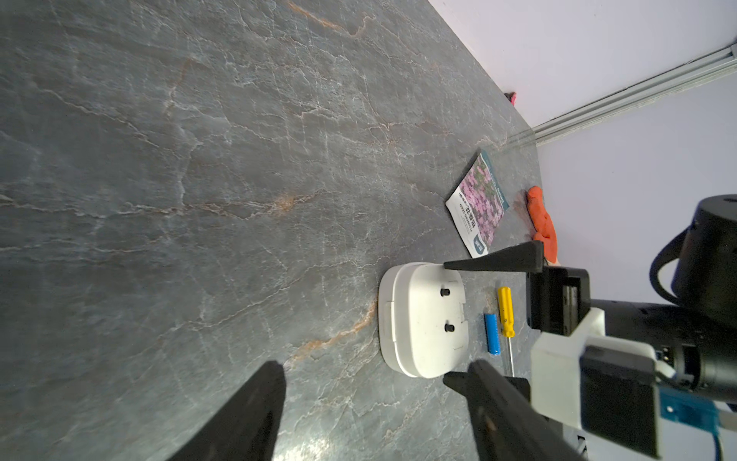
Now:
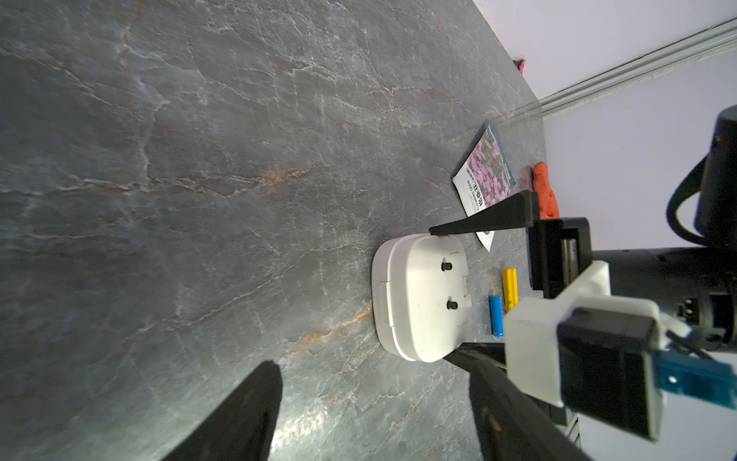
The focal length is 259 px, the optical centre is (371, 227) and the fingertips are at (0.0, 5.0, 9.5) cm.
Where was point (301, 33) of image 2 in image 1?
[309, 82]
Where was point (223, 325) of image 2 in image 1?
[238, 328]
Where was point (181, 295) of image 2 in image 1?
[205, 301]
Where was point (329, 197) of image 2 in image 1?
[331, 219]
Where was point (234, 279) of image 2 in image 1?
[248, 289]
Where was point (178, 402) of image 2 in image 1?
[198, 393]
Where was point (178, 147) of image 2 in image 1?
[208, 179]
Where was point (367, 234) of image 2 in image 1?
[365, 253]
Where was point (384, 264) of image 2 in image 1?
[389, 286]
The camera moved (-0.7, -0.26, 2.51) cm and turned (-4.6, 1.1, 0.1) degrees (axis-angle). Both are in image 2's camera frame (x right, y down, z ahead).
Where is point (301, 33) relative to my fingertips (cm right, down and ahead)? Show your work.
In image 1: (309, 82)
Lens distortion: small
Corrected for the turn = (309, 82) rotated by (4.6, -1.1, -0.1) degrees = (300, 53)
Parallax in y = 53 - 33 = 20 px
Pixels from centre = 53 - 227 = -174 px
Depth = (focal length × move down - pixels from centre × move ahead) / parallax = (259 × (-0.26) - (-174) × 2.51) / 20 = (-67.34 - (-436.74)) / 20 = 369.4 / 20 = 18.5 cm
Right of the camera ≈ -5.0 cm
Down from the camera ≈ -13.0 cm
Offset = (right, down, depth) - fingertips = (-5.0, -13.0, 18.5) - (0.0, 5.0, 9.5) = (-5.0, -18.0, 9.0) cm
Would the fingertips close on that exact spot? no
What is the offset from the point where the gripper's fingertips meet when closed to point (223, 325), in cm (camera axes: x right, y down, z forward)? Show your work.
In image 1: (238, 328)
Lens distortion: small, but non-square pixels can throw off triangulation
Depth ≈ 13.5 cm
Right of the camera ≈ -7.7 cm
Down from the camera ≈ 4.8 cm
Offset = (right, down, depth) - fingertips = (-7.7, 4.8, 13.5) - (0.0, 5.0, 9.5) = (-7.7, -0.2, 4.0) cm
Would the fingertips close on that exact spot? no
